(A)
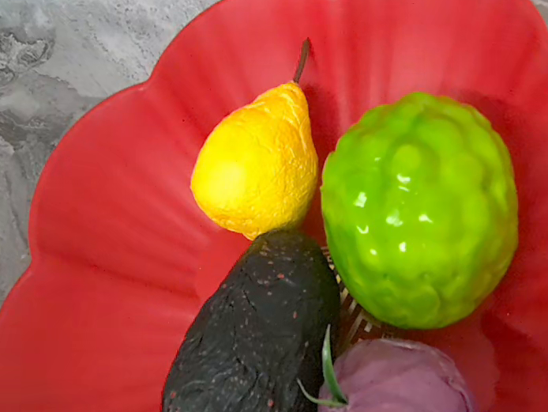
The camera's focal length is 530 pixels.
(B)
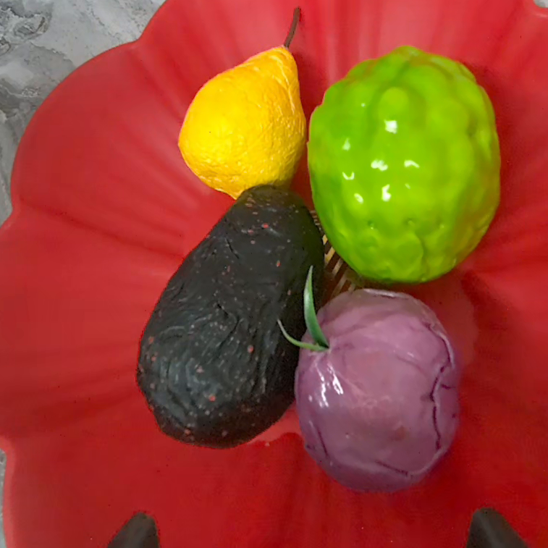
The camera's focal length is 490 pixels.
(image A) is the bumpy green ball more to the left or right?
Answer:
right
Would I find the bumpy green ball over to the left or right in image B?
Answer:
right
